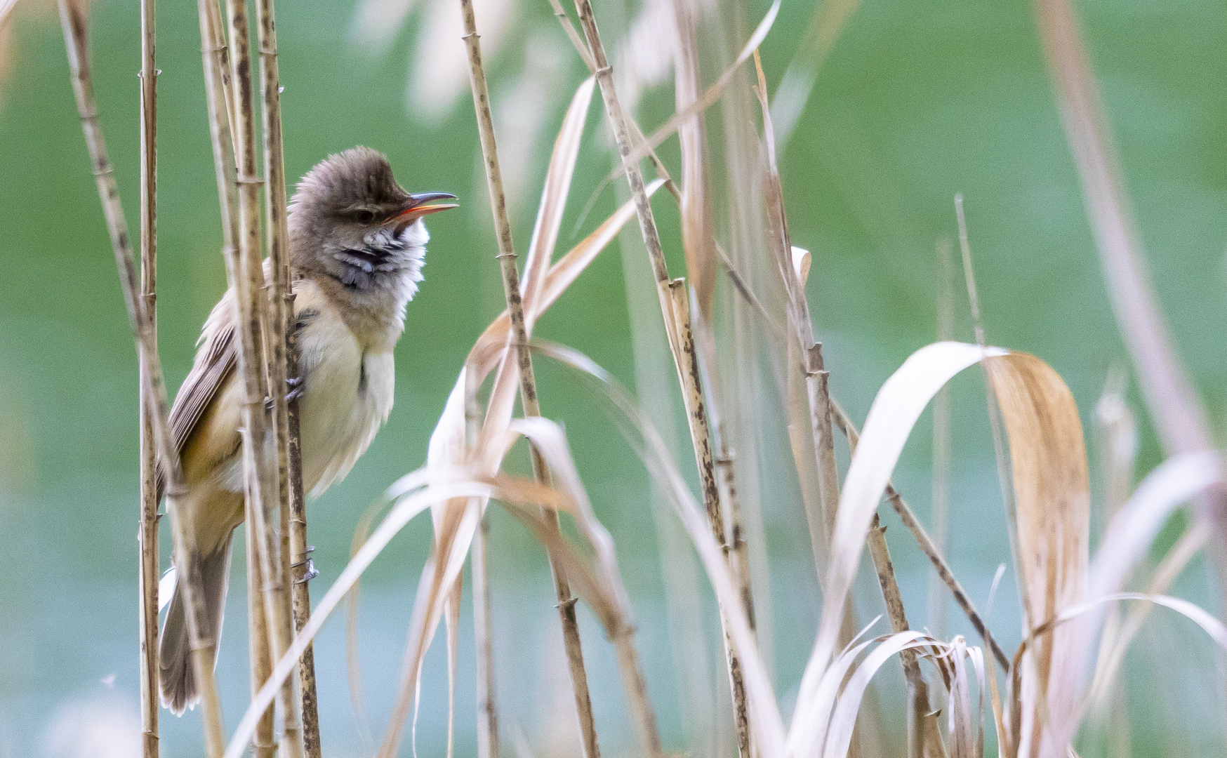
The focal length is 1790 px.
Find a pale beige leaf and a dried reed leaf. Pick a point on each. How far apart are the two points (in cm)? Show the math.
Pale beige leaf: pixel (554, 194), depth ≈ 59.2 cm
Dried reed leaf: pixel (695, 533), depth ≈ 47.9 cm
Gap across the image ≈ 11.0 cm
Depth gap = 59.2 − 47.9 = 11.3 cm
Distance = √(gap across the image² + depth gap²) = √(11.0² + 11.3²) = 15.8 cm
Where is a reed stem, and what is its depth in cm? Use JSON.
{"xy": [926, 546], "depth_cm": 58.5}
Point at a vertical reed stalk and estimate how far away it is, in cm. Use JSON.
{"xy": [992, 406], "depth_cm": 58.7}
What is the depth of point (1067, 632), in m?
0.49
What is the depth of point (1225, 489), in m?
0.43
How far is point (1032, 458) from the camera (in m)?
0.52
